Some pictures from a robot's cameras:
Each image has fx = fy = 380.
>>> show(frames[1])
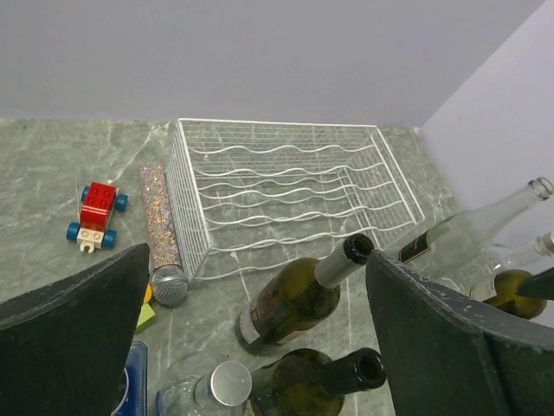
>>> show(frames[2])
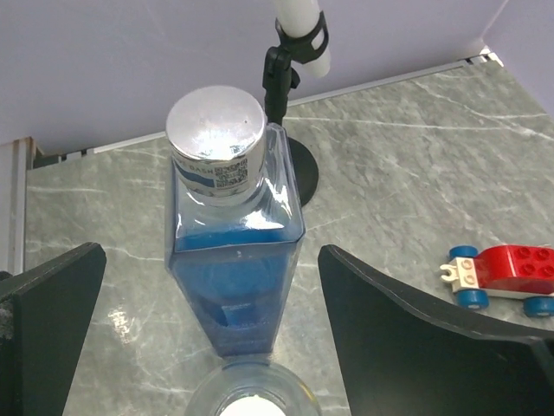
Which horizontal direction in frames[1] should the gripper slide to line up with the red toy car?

Left.

